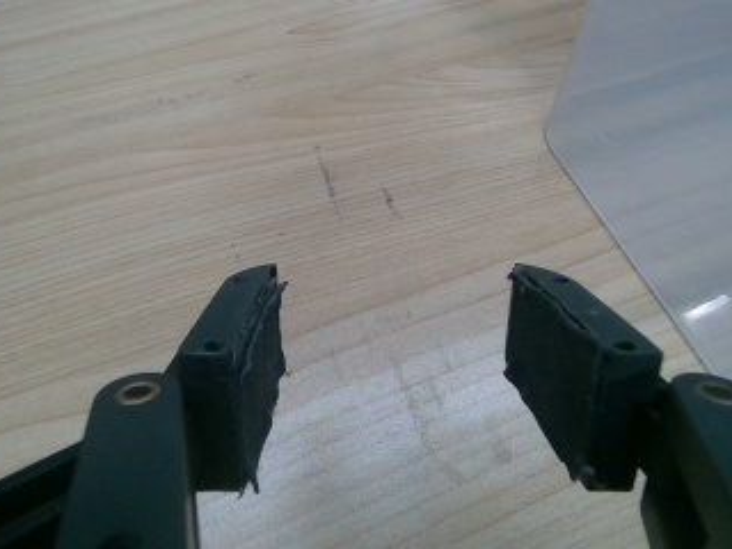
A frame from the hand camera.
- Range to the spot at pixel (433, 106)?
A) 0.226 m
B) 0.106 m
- A)
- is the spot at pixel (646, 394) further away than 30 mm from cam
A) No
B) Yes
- B)
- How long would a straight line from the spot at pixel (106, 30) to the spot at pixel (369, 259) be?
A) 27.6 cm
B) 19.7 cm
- B)
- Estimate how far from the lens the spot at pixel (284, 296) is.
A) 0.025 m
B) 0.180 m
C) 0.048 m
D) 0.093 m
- B)
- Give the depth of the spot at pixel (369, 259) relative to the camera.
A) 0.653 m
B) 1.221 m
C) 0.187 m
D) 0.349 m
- C)
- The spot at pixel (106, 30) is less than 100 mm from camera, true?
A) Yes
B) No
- B)
